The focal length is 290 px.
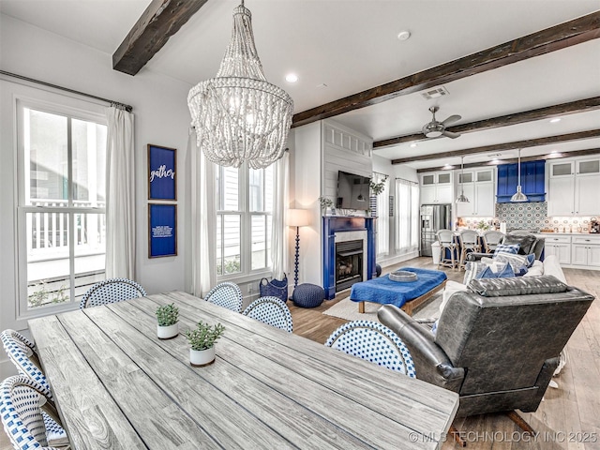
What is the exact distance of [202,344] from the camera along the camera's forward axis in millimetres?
1295

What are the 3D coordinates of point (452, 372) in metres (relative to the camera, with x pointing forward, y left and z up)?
(1.65, -0.88, -0.85)

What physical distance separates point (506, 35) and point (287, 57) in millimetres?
2018

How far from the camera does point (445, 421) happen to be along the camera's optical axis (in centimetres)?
95

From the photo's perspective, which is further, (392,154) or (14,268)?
(392,154)

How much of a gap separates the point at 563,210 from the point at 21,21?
10.7 metres

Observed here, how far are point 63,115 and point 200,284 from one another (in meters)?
2.14

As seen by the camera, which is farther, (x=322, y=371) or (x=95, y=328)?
(x=95, y=328)

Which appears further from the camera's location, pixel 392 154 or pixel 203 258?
pixel 392 154

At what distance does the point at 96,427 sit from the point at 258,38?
292 cm

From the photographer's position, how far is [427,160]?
7.92 meters

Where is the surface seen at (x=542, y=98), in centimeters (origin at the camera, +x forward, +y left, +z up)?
(403, -339, 177)

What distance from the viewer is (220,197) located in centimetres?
395

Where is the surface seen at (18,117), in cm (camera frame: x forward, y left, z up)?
(238, 233, 89)

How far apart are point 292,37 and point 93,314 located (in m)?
2.77

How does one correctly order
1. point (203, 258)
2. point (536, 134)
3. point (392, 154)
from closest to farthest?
point (203, 258), point (536, 134), point (392, 154)

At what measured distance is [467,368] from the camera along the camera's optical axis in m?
1.68

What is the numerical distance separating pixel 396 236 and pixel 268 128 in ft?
24.3

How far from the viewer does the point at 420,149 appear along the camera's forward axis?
23.4ft

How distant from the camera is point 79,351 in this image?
4.75ft

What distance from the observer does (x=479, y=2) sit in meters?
2.18

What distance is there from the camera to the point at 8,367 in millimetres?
2365

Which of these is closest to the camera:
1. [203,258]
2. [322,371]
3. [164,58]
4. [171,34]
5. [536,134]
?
[322,371]
